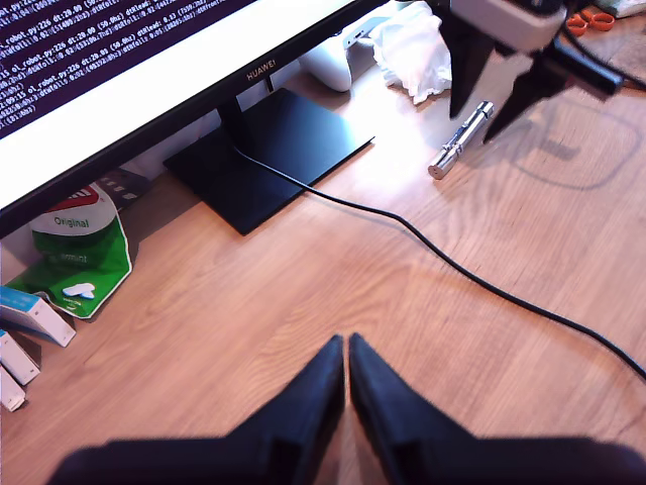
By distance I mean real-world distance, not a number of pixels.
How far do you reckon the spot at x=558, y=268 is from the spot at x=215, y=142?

Best guess: 40.0 centimeters.

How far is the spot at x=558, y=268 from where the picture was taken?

It's 35.4 centimeters away.

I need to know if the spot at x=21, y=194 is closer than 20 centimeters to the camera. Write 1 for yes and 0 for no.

0

